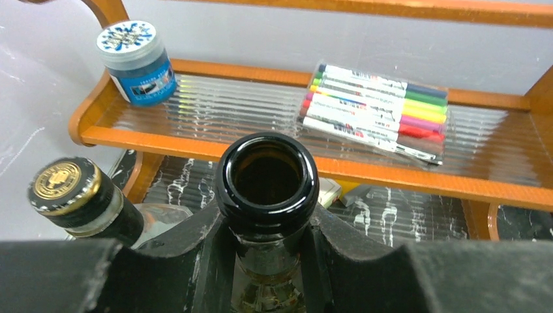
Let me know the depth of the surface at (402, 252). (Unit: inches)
Around 1.4 in
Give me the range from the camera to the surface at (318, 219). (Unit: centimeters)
Around 9.7 cm
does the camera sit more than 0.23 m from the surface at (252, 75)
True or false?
True
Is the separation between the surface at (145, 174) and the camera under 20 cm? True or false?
False
